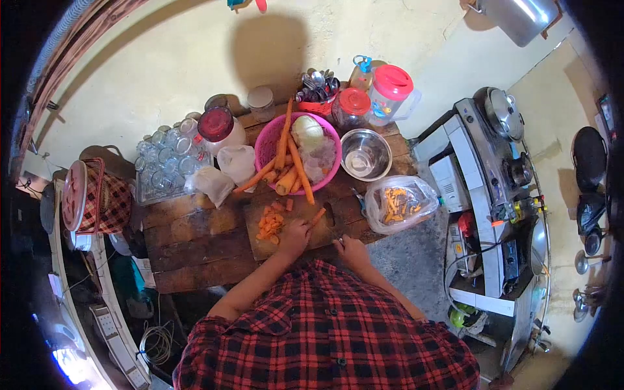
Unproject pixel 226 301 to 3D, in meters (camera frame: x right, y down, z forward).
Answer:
(-0.185, 0.231, 0.339)

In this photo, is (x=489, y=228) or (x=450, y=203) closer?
(x=489, y=228)

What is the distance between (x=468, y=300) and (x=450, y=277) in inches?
11.89

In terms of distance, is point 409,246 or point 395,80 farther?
point 409,246

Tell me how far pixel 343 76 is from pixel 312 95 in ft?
0.682

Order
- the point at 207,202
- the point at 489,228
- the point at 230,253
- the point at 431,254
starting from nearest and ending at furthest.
the point at 230,253 < the point at 207,202 < the point at 489,228 < the point at 431,254

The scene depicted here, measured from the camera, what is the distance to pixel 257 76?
55.5cm

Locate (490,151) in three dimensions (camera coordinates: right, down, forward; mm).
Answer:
(1117, -250, 900)

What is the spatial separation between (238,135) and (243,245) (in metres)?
0.337

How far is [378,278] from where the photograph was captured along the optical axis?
473mm

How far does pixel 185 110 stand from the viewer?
0.592 m

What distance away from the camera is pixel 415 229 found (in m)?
1.472

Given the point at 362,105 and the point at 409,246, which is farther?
the point at 409,246

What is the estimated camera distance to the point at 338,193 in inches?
25.78

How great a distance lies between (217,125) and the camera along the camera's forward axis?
0.475 metres

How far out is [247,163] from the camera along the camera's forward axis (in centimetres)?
53.8

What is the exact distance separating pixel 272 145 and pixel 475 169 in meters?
1.233

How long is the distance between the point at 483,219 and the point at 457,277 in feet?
2.434

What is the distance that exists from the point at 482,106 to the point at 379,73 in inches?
40.33

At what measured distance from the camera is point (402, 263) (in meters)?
1.416

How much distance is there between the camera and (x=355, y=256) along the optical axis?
0.513m

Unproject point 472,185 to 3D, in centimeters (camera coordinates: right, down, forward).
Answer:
(103.4, -3.0, 102.5)

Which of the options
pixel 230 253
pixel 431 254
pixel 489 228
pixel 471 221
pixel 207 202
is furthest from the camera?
pixel 431 254
